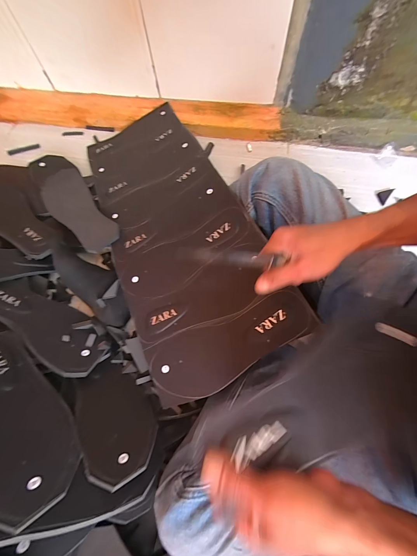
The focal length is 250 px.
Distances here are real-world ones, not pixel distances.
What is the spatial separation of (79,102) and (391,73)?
31.01 inches

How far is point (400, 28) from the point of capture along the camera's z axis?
47.8 centimetres

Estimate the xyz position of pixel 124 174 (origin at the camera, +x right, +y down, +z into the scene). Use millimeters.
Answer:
(-197, -242, 584)

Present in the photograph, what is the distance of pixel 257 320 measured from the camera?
1.204 feet

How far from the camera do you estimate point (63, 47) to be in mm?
620

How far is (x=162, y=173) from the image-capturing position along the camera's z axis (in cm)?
54.6

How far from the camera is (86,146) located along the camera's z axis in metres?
0.678

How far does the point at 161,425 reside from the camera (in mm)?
387

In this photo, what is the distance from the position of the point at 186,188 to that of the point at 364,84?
488 millimetres

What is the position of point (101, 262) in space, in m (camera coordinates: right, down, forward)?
(-0.242, -0.035, 0.560)

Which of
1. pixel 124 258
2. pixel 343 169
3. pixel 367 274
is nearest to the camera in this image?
pixel 367 274

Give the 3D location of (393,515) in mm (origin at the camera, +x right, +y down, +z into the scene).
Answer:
(152, 194, 203)

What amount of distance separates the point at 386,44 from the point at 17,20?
80.0 cm

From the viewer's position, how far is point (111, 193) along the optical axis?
1.873ft

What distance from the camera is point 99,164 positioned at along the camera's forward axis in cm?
63.0

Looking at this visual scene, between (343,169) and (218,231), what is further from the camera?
(343,169)

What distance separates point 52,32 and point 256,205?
0.668 m

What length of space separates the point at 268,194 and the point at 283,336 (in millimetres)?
226

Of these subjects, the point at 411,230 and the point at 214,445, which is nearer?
the point at 214,445

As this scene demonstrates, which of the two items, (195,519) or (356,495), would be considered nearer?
(356,495)

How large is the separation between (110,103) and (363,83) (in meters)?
0.647

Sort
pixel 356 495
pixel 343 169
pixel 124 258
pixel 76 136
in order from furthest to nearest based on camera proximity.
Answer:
pixel 76 136
pixel 343 169
pixel 124 258
pixel 356 495

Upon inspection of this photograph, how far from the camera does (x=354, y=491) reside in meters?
0.209
